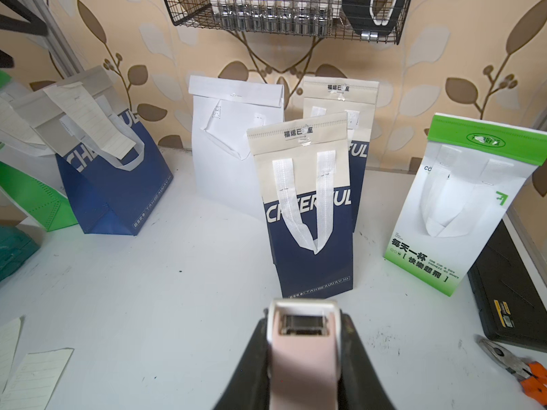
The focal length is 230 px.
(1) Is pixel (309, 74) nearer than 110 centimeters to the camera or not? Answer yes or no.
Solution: yes
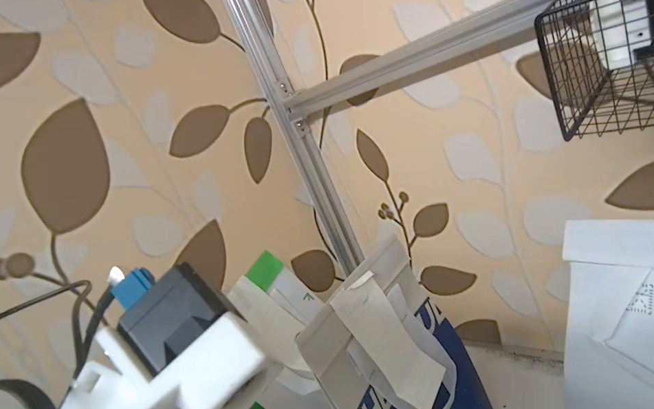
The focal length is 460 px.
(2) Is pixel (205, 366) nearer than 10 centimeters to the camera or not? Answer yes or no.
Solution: no
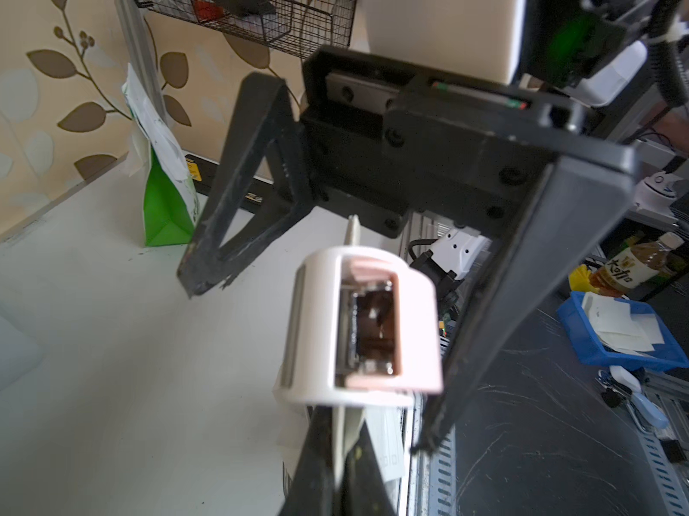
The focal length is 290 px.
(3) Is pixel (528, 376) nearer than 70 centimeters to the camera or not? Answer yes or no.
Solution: yes
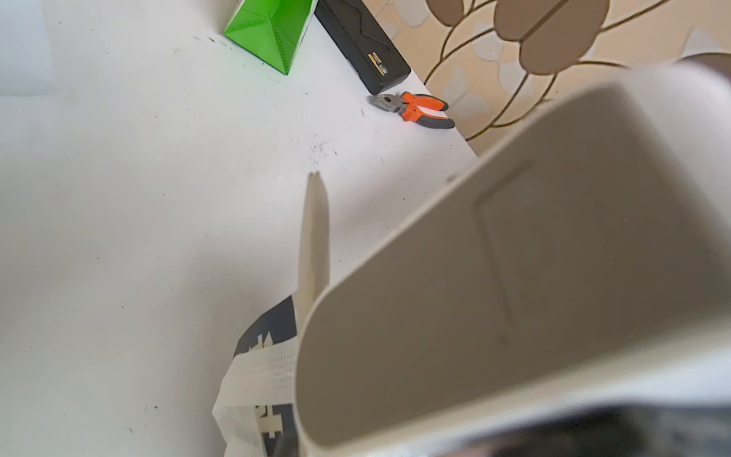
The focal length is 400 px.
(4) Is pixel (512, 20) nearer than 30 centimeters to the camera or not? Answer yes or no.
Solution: no
